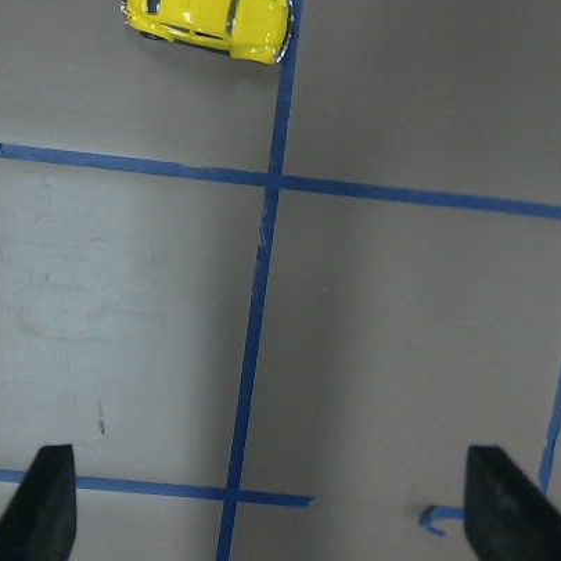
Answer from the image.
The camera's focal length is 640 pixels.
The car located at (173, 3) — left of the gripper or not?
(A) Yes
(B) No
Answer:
(A) Yes
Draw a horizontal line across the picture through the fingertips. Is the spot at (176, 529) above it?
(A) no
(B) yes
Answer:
(A) no
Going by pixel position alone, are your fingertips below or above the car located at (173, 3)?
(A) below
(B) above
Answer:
(A) below
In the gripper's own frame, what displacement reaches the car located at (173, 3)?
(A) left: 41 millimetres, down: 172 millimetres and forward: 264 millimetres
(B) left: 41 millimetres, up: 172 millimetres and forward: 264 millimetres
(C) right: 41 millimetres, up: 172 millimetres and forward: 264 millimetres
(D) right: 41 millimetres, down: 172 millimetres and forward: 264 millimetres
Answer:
(B) left: 41 millimetres, up: 172 millimetres and forward: 264 millimetres
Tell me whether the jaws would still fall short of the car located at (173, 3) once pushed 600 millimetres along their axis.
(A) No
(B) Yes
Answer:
(A) No
